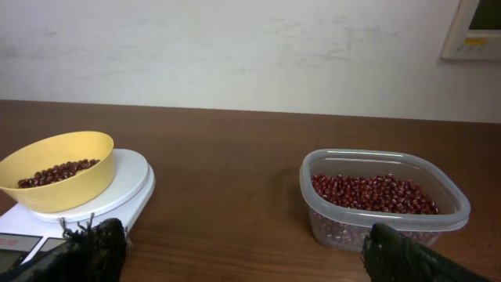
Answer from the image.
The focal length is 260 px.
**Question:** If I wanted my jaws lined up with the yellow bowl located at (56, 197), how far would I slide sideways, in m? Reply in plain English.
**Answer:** Should be 0.201 meters to the left.

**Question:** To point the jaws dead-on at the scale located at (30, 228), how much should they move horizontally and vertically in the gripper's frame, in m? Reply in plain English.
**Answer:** Move the gripper 0.243 meters to the left and 0.134 meters down.

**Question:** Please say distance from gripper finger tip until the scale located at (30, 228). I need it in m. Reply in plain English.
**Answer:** 0.311 meters in a straight line.

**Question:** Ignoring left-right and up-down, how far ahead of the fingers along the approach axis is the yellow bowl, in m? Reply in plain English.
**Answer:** That'd be 0.141 meters.

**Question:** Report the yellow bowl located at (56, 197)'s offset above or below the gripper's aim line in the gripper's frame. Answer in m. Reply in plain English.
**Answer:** Shift 0.091 meters down.

